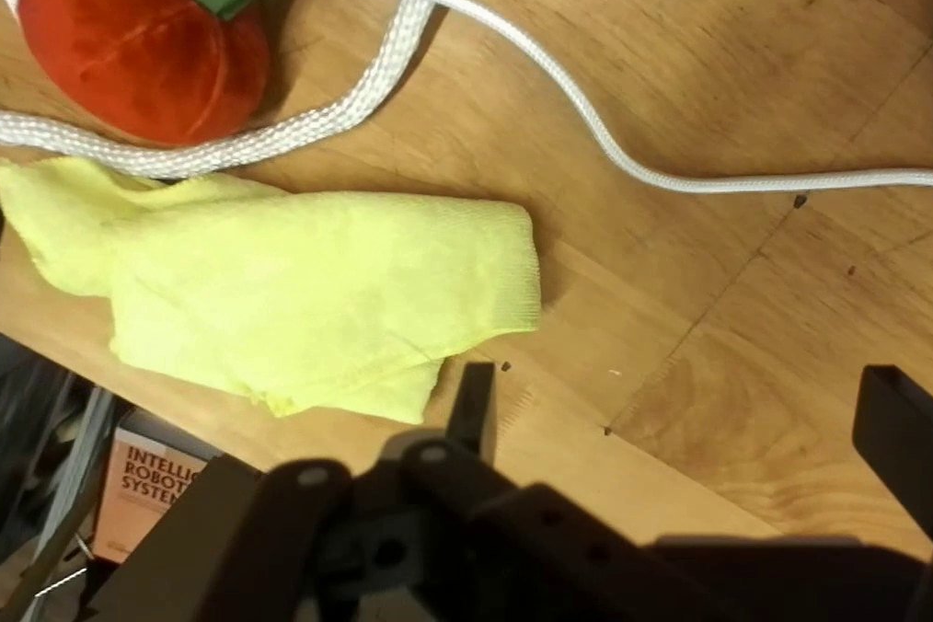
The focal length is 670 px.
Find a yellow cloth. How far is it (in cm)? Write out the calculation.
Pixel: (309, 292)
Edge pixels: (37, 272), (537, 324)
Size in pixels = √((537 − 37)² + (324 − 272)²) = 503 px
Actual size ≈ 21.6 cm
Depth = focal length × actual size ÷ size in pixels = 670 × 21.6 ÷ 503 = 28.8 cm
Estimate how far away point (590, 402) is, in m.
0.35
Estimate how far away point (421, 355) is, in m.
0.31
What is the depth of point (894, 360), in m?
0.33
